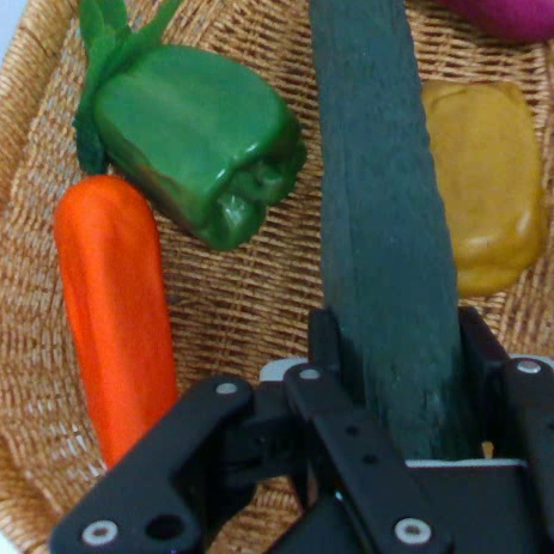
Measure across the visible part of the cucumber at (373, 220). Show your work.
Real size ≈ 3.3 cm
Edge pixels: (322, 227), (443, 211)
Size in pixels = √((443 − 322)² + (227 − 211)²) = 122 px
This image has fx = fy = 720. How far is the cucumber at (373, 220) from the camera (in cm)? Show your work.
Distance from the camera = focal length × real size / size in pixels = 720 × 3.3 / 122 = 19.5 cm
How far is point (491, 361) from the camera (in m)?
0.158
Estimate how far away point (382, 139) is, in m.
0.196
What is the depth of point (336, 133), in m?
0.205
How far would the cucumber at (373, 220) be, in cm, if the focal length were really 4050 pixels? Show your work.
Distance from the camera = focal length × real size / size in pixels = 4050 × 3.3 / 122 = 109.5 cm
